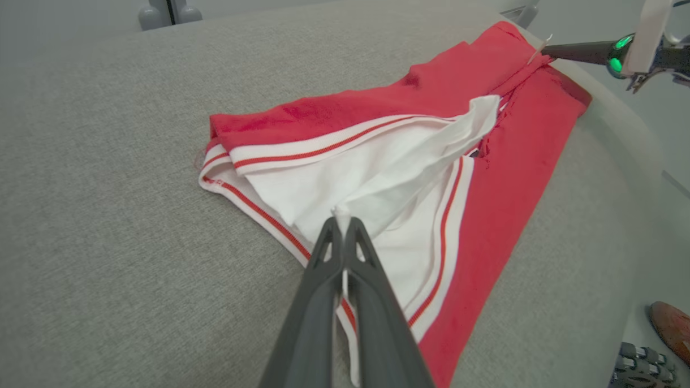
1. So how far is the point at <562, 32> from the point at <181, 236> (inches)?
53.6 inches.
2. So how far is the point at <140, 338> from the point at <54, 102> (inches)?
7.0 inches.
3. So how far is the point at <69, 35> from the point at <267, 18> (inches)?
15.4 inches.
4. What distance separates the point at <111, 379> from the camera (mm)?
109 millimetres.
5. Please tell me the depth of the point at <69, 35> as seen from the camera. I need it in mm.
436 millimetres.
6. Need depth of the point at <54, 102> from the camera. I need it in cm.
18.4 centimetres.
